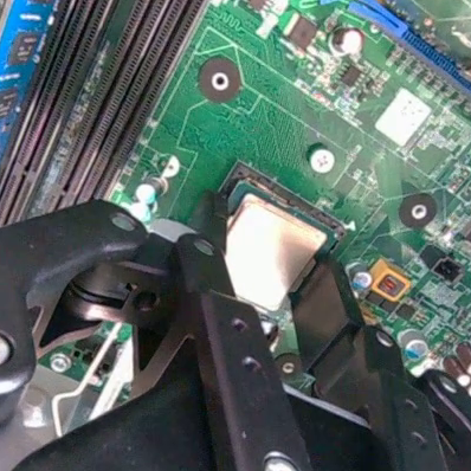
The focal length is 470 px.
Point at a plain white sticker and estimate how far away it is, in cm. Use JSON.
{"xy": [404, 117], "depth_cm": 13.8}
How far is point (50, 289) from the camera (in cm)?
8.8
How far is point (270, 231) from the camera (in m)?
0.15
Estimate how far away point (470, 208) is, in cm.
15.2
